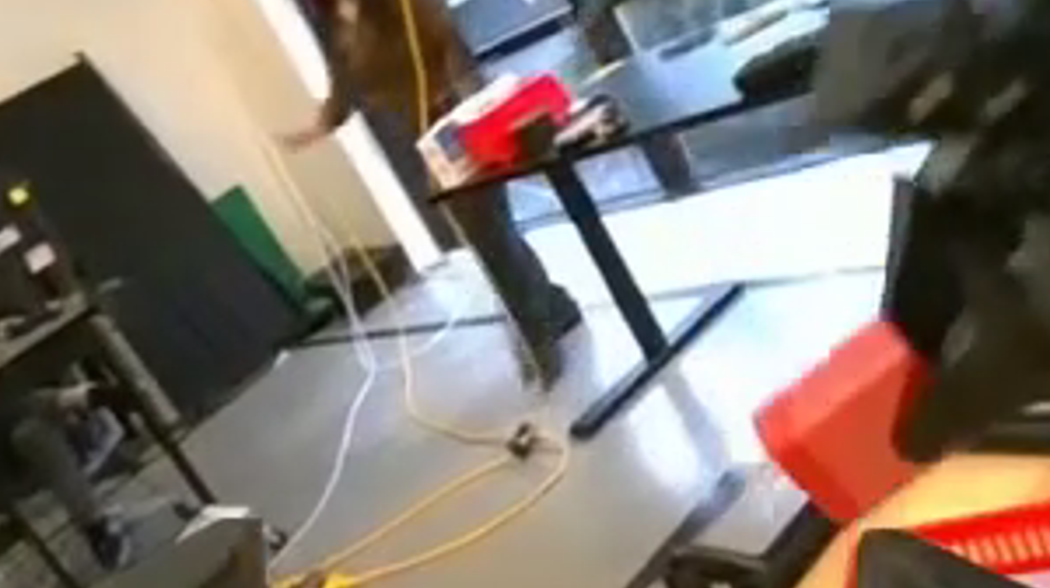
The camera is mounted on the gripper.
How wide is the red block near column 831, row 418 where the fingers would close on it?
0.051 m

